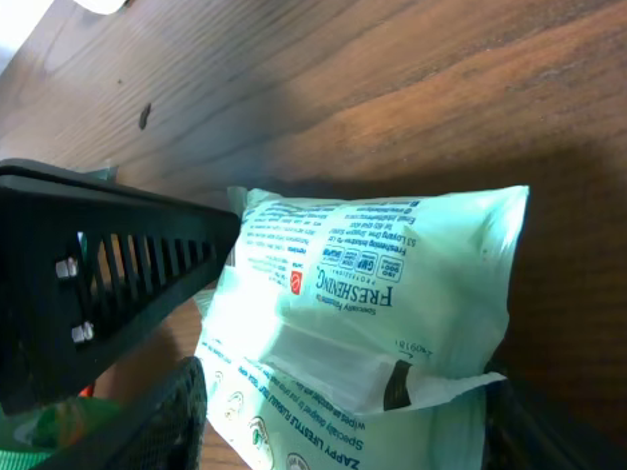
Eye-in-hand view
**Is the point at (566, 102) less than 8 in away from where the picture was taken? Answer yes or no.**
Yes.

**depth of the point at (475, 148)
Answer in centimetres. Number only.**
11.6

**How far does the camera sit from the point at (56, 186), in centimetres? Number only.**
12.4

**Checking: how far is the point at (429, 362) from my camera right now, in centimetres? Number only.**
8.9

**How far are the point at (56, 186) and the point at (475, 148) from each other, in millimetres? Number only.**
117

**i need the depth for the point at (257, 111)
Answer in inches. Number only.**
7.4

